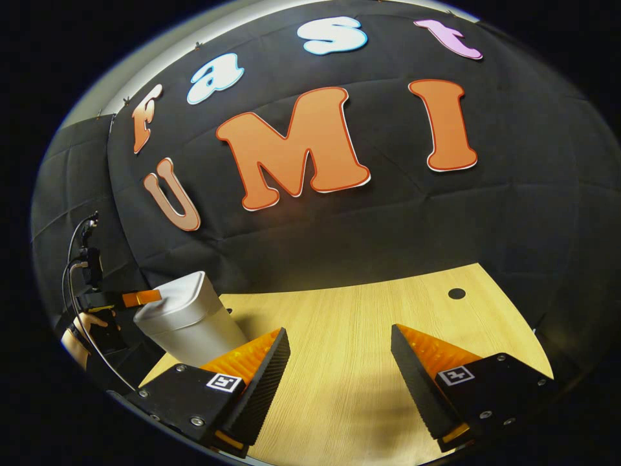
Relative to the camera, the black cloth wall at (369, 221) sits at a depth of 541 millimetres.
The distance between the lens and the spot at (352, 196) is 518 millimetres.
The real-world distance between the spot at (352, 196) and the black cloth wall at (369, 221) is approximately 90 millimetres.
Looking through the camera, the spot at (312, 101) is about 417 millimetres away.
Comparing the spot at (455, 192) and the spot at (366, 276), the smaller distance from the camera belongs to the spot at (455, 192).
